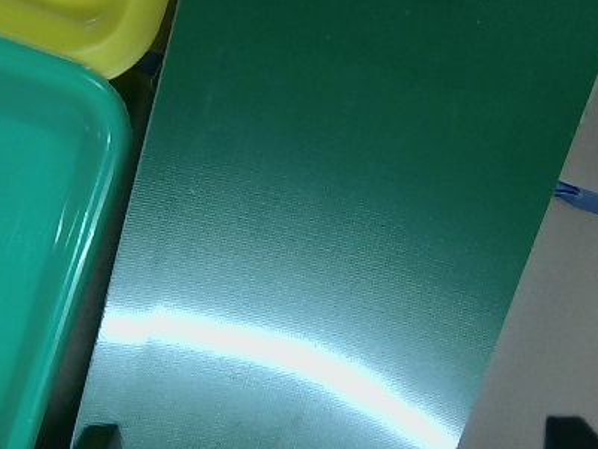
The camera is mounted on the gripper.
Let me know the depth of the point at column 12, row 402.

I'd estimate 0.32 m.

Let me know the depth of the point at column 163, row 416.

I'd estimate 0.27 m.

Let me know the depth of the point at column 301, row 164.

I'd estimate 0.25 m.

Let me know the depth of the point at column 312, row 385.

I'd estimate 0.28 m.

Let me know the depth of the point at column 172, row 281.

I'd estimate 0.26 m.

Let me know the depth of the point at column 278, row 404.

I'd estimate 0.28 m.

